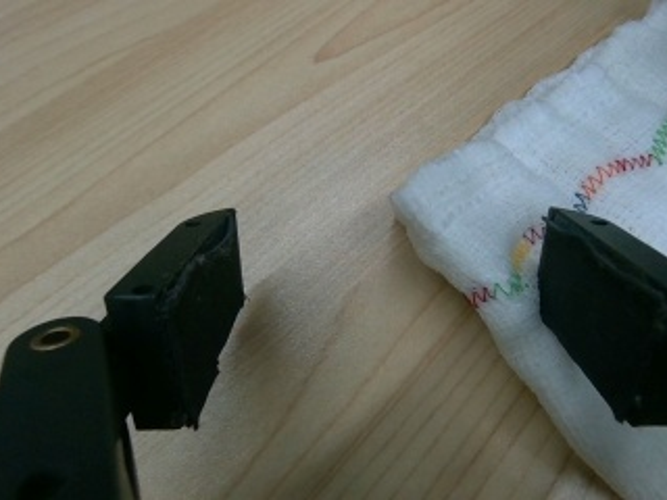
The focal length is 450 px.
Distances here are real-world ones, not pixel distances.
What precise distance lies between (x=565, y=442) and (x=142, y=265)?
9.4 centimetres

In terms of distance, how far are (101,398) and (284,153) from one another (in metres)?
0.084

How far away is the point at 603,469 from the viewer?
82mm

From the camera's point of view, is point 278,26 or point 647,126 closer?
point 647,126

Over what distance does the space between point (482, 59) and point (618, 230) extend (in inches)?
3.28

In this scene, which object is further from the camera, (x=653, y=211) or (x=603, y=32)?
(x=603, y=32)

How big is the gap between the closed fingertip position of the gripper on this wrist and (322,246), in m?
0.021

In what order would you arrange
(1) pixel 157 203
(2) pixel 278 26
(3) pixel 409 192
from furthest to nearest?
(2) pixel 278 26
(1) pixel 157 203
(3) pixel 409 192

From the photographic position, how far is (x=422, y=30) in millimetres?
143

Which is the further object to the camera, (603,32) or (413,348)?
(603,32)

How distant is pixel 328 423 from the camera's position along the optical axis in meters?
0.100

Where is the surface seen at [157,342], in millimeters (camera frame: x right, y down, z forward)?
(-26, 14, 68)

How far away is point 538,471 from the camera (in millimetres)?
95

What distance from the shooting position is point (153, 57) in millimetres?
141

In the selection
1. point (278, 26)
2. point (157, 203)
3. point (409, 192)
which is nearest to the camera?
point (409, 192)

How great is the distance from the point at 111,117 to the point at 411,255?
0.094 meters

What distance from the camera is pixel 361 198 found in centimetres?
12.1

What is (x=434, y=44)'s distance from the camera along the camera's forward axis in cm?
14.0

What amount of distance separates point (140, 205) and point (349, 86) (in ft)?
0.223

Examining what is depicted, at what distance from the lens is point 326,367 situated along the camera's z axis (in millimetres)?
105

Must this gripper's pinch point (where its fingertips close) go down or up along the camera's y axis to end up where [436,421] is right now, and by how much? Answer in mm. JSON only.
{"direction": "down", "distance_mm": 32}

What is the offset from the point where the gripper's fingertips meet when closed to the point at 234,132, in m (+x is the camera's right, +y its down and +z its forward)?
(-0.045, -0.040, 0.018)

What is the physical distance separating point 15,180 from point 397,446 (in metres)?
0.121

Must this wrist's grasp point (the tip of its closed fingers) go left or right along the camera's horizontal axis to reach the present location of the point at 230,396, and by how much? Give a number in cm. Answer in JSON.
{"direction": "left", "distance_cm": 4.0}

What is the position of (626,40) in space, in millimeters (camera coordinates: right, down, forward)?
(81, -58, 118)

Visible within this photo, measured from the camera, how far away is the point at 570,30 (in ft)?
0.464

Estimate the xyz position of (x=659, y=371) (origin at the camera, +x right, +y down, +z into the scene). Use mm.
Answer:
(48, 18, 63)
